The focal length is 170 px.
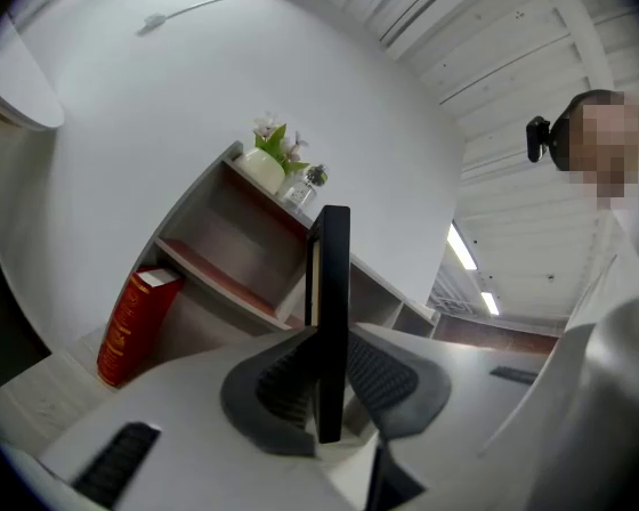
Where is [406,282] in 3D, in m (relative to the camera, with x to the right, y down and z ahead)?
(0.382, 0.122, 0.706)

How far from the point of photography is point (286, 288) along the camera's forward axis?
1.527ft

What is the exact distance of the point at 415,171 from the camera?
28.86 inches

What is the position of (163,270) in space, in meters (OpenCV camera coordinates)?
(-0.348, 0.041, 0.308)

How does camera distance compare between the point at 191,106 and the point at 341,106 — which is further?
the point at 341,106

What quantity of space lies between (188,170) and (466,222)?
2811mm

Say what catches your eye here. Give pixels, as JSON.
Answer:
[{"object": "red book", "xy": [130, 324]}]

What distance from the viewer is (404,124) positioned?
71.1cm

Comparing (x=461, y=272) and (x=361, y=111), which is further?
(x=461, y=272)

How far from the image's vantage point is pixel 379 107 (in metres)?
0.638

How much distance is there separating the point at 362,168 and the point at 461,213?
82.72 inches

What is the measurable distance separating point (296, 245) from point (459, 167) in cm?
138.1

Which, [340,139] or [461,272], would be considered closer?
[340,139]

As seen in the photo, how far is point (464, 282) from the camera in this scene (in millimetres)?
2803

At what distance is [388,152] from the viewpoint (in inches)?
25.73

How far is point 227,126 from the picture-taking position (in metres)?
0.392

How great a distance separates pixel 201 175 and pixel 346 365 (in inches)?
14.99

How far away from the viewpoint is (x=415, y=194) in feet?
2.386
